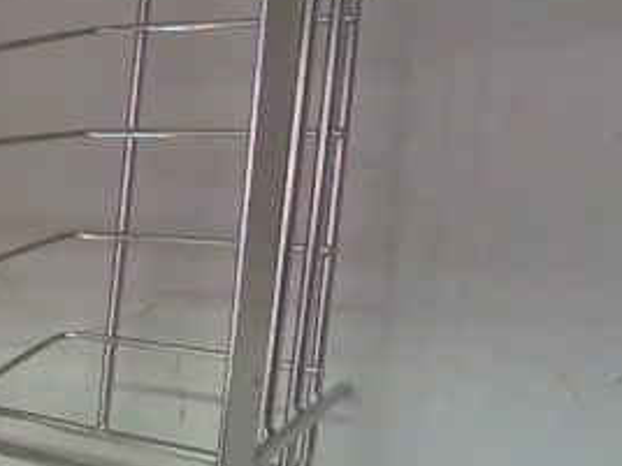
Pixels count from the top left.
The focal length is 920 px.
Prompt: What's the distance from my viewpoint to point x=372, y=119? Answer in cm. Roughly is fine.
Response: Its depth is about 26 centimeters.

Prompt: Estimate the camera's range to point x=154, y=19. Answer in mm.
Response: Looks like 288 millimeters.

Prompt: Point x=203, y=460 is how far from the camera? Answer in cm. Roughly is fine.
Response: I'd say 27 centimeters.

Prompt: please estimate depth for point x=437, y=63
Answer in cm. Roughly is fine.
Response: Maybe 25 centimeters.

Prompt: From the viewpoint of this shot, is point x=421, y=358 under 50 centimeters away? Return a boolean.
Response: true

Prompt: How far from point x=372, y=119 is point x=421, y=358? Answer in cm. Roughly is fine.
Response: Estimated: 7 centimeters.

